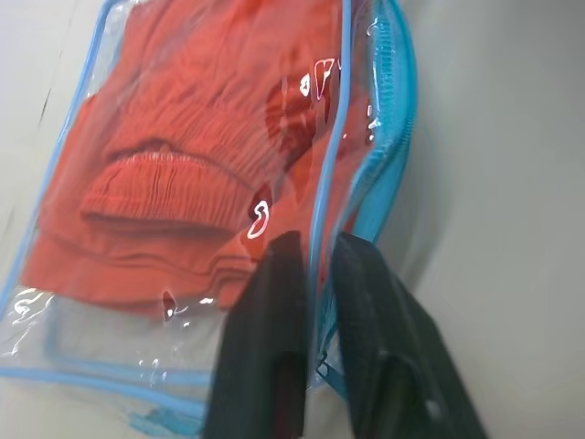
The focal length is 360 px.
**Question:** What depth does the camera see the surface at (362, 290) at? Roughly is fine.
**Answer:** ~0.07 meters

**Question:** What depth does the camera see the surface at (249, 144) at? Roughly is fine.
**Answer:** ~0.13 meters

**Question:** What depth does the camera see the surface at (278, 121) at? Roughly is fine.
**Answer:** ~0.13 meters

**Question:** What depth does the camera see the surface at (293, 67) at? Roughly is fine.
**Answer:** ~0.13 meters

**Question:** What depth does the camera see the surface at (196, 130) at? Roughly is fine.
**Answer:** ~0.15 meters

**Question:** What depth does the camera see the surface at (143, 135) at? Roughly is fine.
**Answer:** ~0.15 meters

